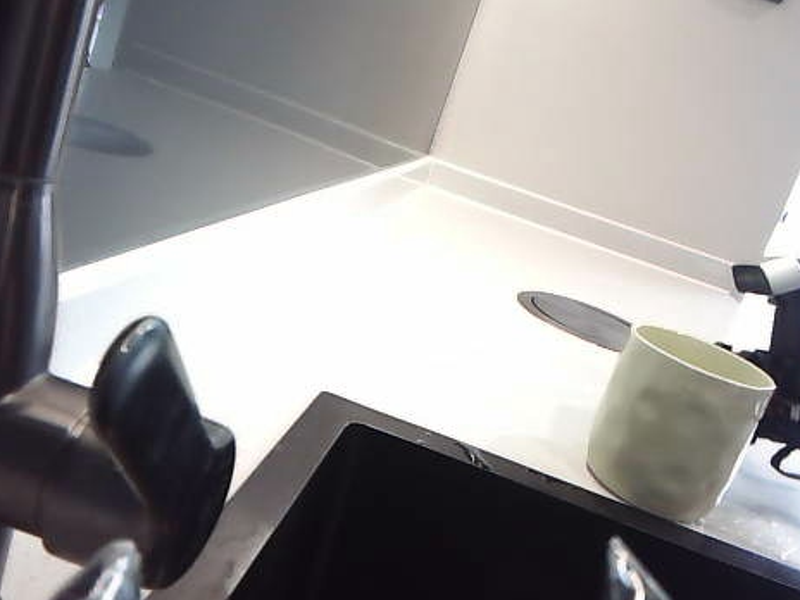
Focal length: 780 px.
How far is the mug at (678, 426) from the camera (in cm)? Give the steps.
Physical size: about 9.0 cm
Opposite edges: (601, 396), (744, 453)
Apparent size = sqrt((744 - 601)^2 + (453 - 396)^2) = 154 px
Distance = focal length * physical size / apparent size = 780 * 9.0 / 154 = 45.6 cm
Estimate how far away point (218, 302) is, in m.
0.549
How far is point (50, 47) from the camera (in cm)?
18.2
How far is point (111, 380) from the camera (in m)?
0.127
